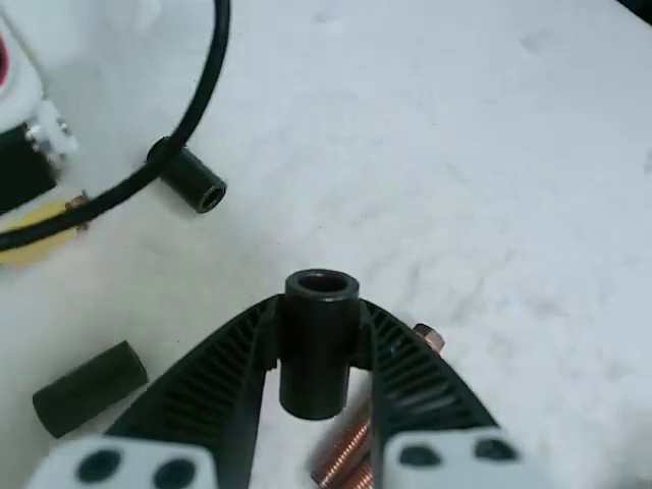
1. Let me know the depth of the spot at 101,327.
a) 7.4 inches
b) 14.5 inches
a) 7.4 inches
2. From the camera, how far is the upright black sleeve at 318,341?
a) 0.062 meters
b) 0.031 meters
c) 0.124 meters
c) 0.124 meters
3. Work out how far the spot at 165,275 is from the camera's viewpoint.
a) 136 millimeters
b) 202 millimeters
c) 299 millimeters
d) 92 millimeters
b) 202 millimeters
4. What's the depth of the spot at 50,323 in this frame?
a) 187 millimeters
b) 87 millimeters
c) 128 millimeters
a) 187 millimeters
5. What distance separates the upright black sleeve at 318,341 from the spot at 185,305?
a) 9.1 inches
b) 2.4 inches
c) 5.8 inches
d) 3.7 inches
d) 3.7 inches
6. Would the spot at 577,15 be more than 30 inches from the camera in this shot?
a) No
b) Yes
a) No
